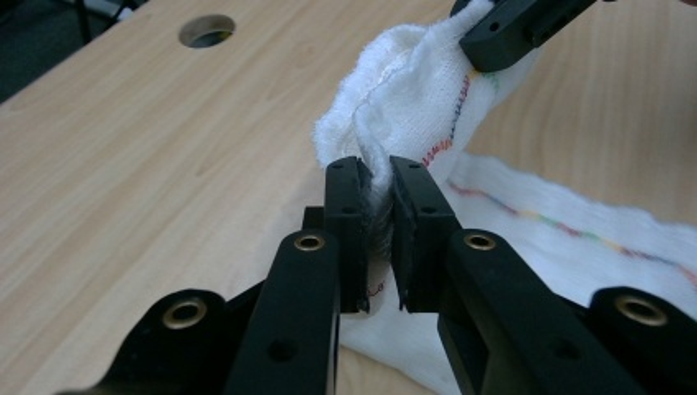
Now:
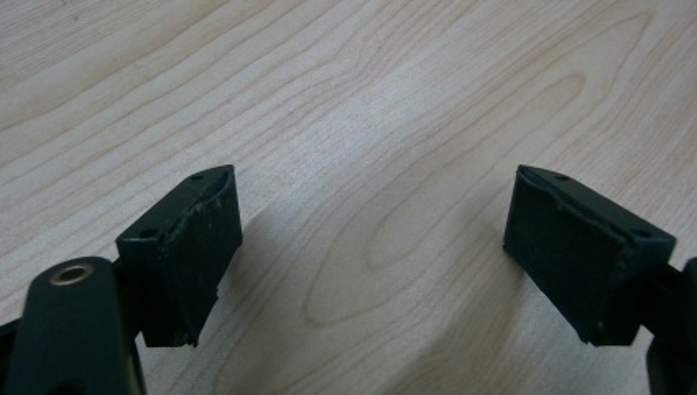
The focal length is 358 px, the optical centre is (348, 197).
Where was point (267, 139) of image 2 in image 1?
out of view
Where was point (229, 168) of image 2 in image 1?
on the gripper
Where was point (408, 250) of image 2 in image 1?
out of view
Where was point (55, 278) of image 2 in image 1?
on the gripper
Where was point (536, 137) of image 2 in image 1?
out of view
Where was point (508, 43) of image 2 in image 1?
out of view
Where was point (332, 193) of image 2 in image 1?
out of view
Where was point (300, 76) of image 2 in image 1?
out of view
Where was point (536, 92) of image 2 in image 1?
out of view
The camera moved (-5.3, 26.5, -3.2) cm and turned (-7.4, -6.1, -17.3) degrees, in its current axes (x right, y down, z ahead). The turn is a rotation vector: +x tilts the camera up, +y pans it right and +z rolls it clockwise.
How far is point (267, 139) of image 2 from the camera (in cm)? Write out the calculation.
In image 1: out of view, so can't triangulate
Depth by eye ≈ 11.6 cm
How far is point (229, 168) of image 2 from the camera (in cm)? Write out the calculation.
In image 1: it moves with the camera, so can't triangulate
Depth by eye ≈ 8.9 cm
